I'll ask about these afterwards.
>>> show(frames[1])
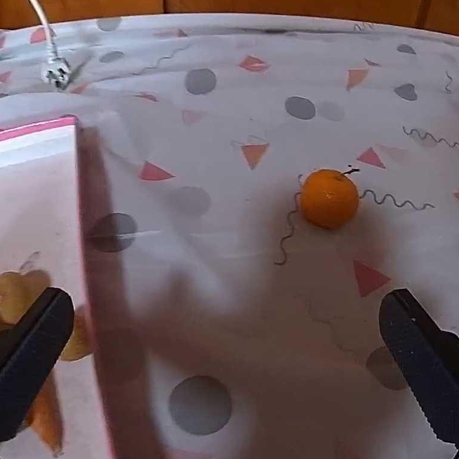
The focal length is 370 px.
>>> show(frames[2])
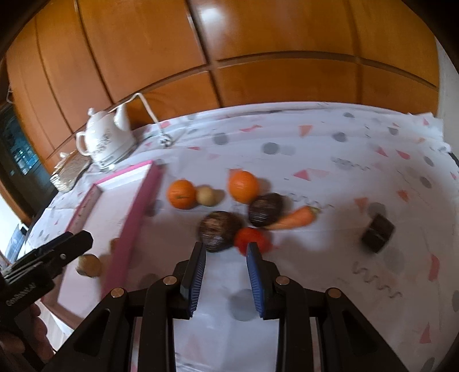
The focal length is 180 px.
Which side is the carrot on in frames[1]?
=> Left
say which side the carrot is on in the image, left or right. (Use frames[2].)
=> Right
